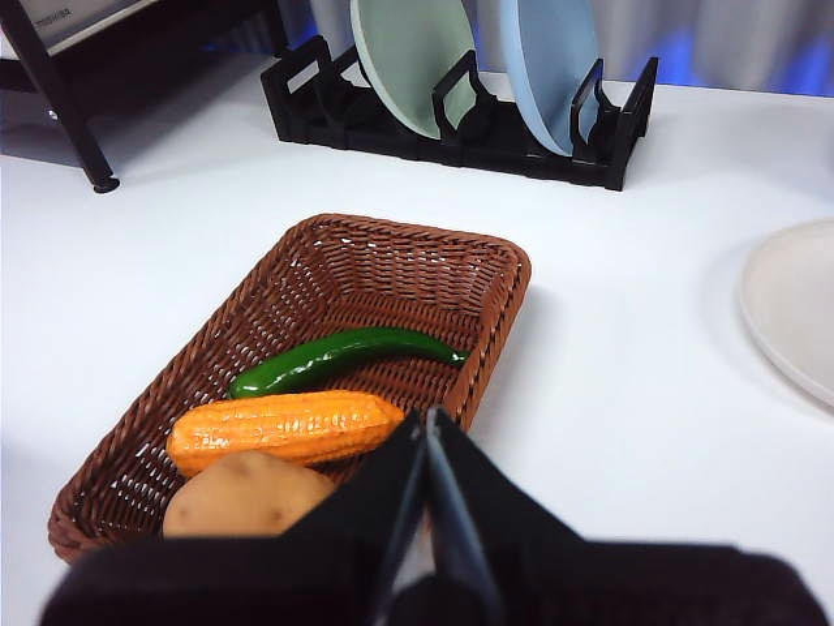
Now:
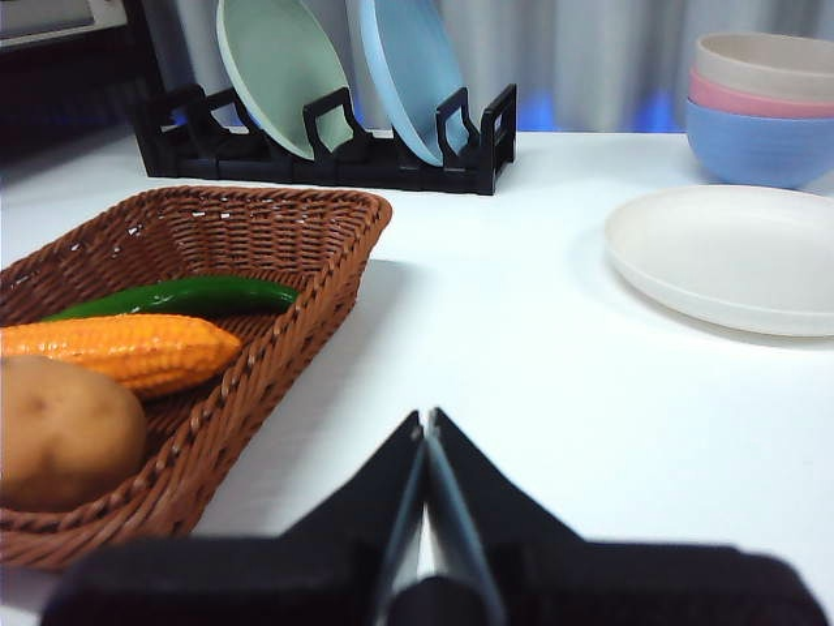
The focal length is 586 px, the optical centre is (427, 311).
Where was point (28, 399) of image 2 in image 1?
[268, 512]
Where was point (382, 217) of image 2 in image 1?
[524, 273]
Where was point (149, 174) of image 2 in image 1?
[280, 138]
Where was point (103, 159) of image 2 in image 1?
[233, 110]
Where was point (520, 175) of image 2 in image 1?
[652, 157]
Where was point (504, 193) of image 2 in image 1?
[634, 187]
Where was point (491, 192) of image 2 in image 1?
[620, 187]
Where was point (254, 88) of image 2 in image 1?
[386, 71]
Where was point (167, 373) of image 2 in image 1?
[351, 448]
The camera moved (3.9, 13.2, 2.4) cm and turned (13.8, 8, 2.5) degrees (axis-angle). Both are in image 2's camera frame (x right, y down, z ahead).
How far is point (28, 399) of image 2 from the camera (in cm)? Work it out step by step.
In image 1: (268, 512)
Lens distortion: small
With the camera's turn undone = (268, 512) rotated by (-13.8, -8, -2.5) degrees = (162, 715)
Disparity in y = 715 - 399 = 316 px
Pixels from centre = 715 - 311 = 404 px
Depth = (focal length · move down - pixels from centre · move ahead) / disparity = (586 · 13.2 - 404 · 2.4) / 316 = (7735.2 - 969.6) / 316 = 6765.6 / 316 = 21.4 cm
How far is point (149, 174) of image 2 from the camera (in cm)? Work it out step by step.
In image 1: (280, 138)
Lens distortion: small
With the camera's turn undone = (280, 138) rotated by (-13.8, -8, -2.5) degrees = (192, 288)
Disparity in y = 288 - 174 = 114 px
Pixels from centre = 288 - 311 = -23 px
Depth = (focal length · move down - pixels from centre · move ahead) / disparity = (586 · 13.2 - (-23) · 2.4) / 114 = (7735.2 - (-55.2)) / 114 = 7790.4 / 114 = 68.3 cm
